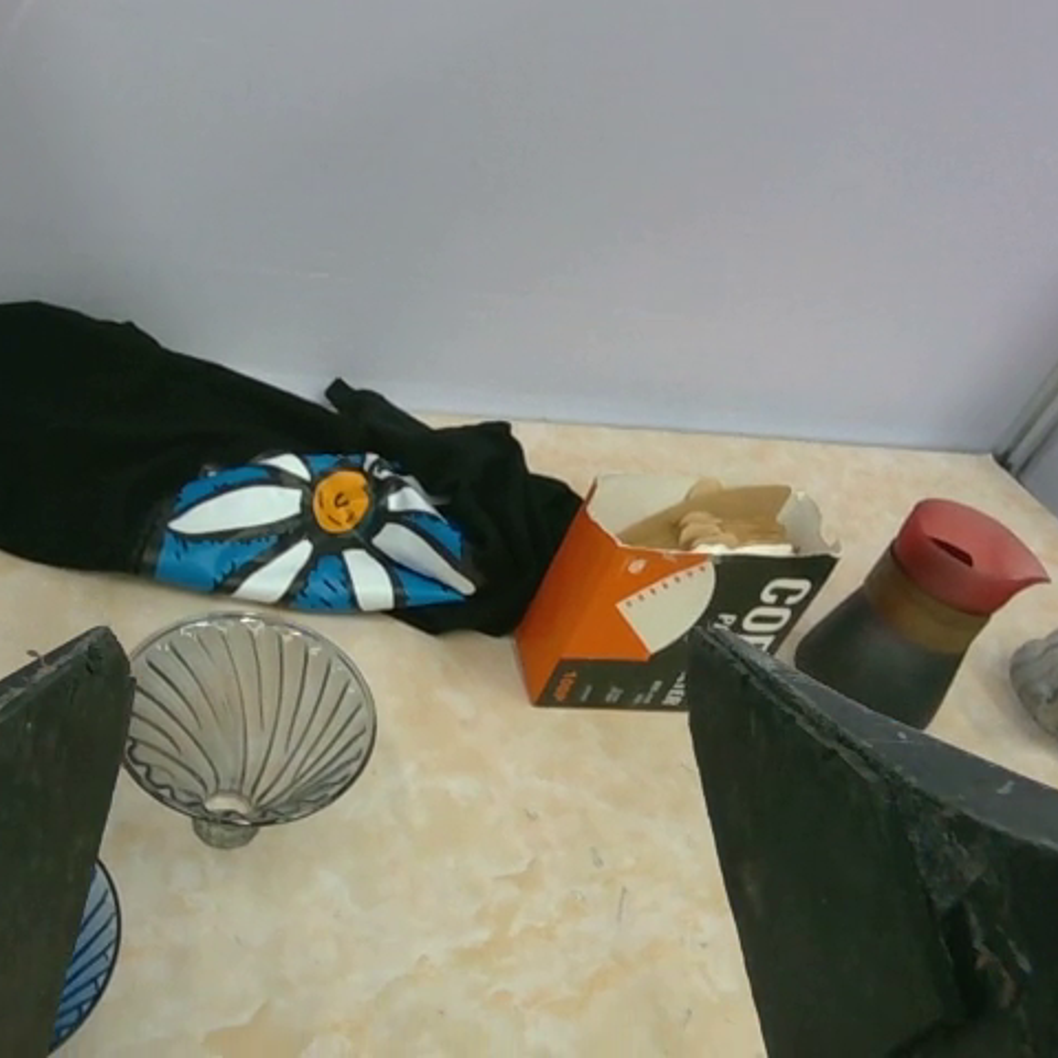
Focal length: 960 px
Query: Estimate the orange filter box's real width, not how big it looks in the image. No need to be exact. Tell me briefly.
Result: From the image, the width of the orange filter box is estimated at 14 centimeters.
